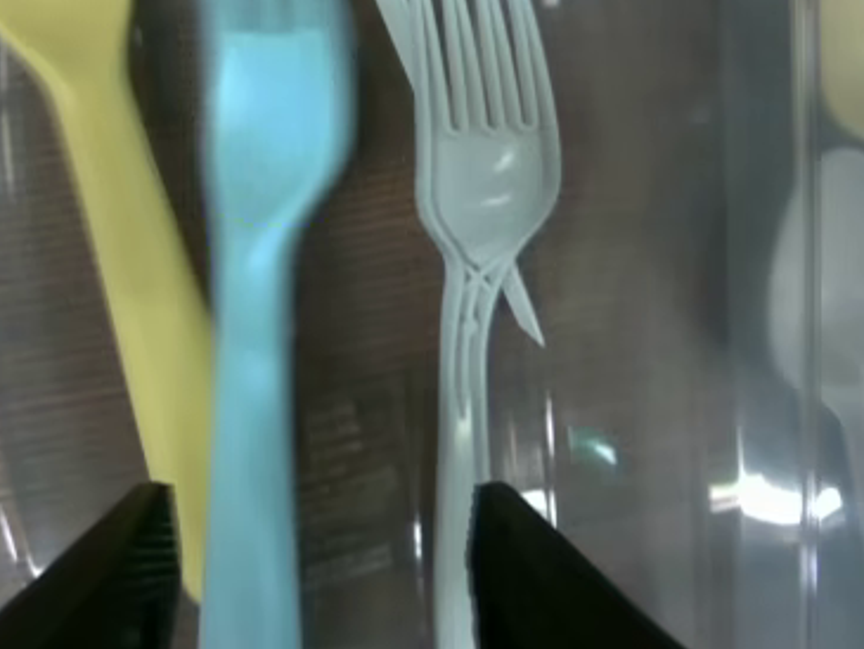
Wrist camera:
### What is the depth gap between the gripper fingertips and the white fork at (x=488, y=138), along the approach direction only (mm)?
77 millimetres

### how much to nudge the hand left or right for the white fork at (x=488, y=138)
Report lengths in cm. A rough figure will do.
3 centimetres to the right

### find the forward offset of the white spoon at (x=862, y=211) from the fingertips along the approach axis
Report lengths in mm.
91 millimetres

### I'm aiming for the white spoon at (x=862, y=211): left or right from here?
right

